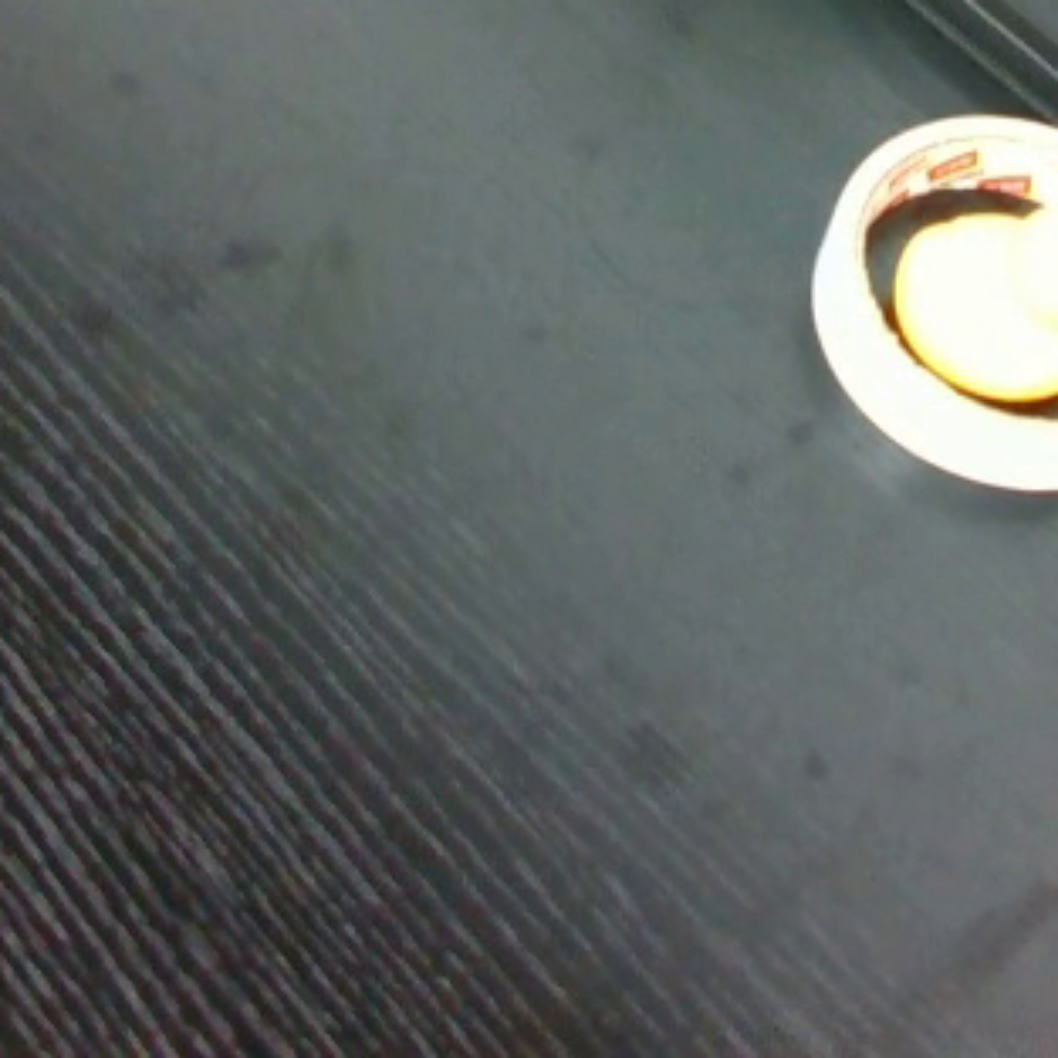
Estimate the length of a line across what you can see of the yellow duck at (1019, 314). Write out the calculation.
Physical span ≈ 4.4 cm
Opposite edges: (1009, 214), (1029, 399)
Span in the image = sqrt((1029 - 1009)^2 + (399 - 214)^2) = 186 px
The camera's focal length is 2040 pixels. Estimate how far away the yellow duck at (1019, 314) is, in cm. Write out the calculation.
Depth = focal length * physical span / span in the image = 2040 * 4.4 / 186 = 48.3 cm
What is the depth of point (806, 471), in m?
0.467
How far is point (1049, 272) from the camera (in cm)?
46.3
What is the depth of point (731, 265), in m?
0.493
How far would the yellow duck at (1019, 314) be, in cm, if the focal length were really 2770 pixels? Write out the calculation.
Depth = focal length * physical span / span in the image = 2770 * 4.4 / 186 = 65.5 cm
